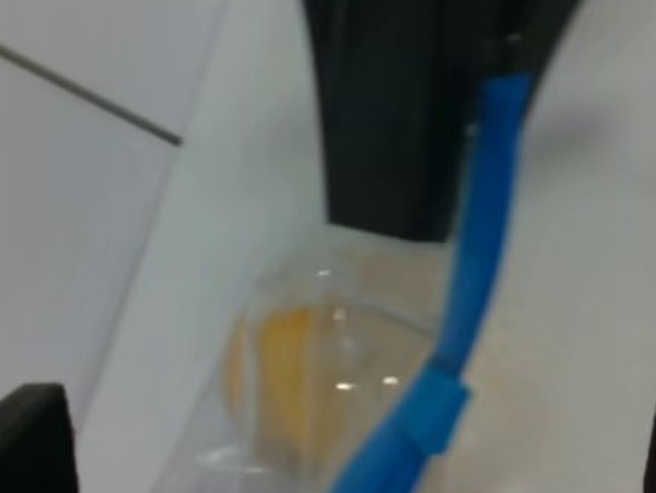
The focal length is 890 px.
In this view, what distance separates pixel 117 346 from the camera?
606mm

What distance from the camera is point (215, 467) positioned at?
1.504 feet

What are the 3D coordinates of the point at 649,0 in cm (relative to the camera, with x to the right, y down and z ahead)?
(12.3, -9.4, 34.3)

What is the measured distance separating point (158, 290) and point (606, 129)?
0.34 meters

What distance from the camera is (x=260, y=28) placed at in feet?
2.03

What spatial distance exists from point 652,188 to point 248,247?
26.1cm

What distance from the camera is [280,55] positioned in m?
0.58

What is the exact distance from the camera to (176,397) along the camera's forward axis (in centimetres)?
51.7

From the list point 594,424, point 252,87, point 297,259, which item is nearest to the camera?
point 594,424

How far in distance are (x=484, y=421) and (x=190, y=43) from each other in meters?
0.40

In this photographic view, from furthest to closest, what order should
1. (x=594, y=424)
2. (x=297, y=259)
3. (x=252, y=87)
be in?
(x=252, y=87), (x=297, y=259), (x=594, y=424)

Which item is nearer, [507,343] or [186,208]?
[507,343]

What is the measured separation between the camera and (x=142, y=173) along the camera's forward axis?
62.1 cm

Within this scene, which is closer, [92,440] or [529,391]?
[529,391]

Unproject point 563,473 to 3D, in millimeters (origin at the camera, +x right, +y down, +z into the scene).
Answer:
(77, 73, 296)

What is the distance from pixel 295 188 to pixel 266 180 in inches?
1.44

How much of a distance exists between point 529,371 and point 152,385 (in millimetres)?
288

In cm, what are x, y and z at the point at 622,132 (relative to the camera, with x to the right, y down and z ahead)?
(10.8, -4.2, 32.9)

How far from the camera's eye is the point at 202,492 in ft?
1.51

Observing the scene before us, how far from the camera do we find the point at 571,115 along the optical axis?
35.3 cm

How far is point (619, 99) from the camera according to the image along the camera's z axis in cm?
33.6

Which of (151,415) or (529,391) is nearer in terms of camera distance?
(529,391)
